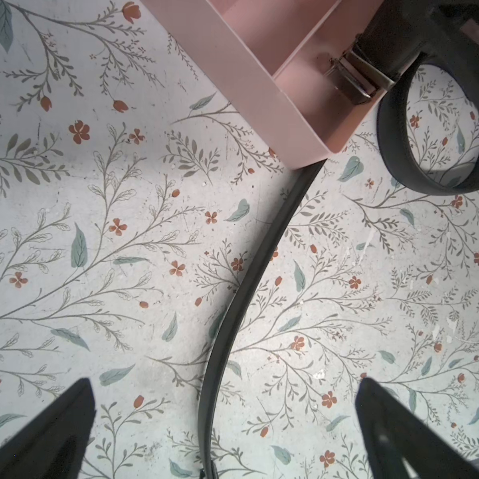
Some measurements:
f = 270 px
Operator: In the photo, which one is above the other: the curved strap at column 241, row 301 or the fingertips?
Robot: The curved strap at column 241, row 301
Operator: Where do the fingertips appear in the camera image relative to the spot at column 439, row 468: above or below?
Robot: Above
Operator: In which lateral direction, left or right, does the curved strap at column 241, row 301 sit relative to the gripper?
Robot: Right
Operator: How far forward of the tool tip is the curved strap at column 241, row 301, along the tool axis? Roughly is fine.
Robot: 13 cm
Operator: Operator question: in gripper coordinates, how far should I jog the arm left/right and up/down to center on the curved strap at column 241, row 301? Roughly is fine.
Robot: Right: 2 cm, then down: 7 cm
